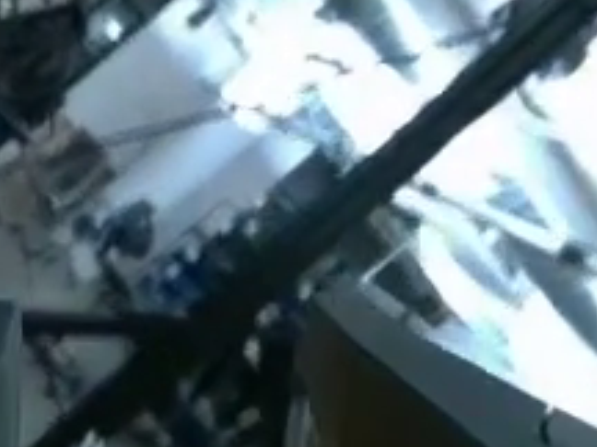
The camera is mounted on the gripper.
### Range to the surface at (x=391, y=75)?
Around 501cm

### From where this photo was taken, how far away is the surface at (x=181, y=67)?
Around 489cm

### How far away from the viewer does the surface at (x=346, y=106) sit?
Around 501cm

### distance camera the surface at (x=446, y=376)
Around 9cm

### What is the distance between the camera and the surface at (x=321, y=4)?
Around 493cm

### How far into the scene is the surface at (x=590, y=67), counting from the camera?
Around 442cm

### Distance of the surface at (x=139, y=67) from the lens?
Around 485cm

